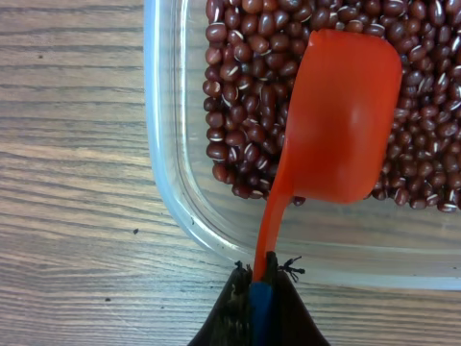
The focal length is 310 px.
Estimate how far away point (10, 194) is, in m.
0.172
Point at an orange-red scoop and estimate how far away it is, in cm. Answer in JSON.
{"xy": [349, 77], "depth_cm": 9.9}
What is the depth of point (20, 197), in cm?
17.3
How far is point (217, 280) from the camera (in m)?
0.185
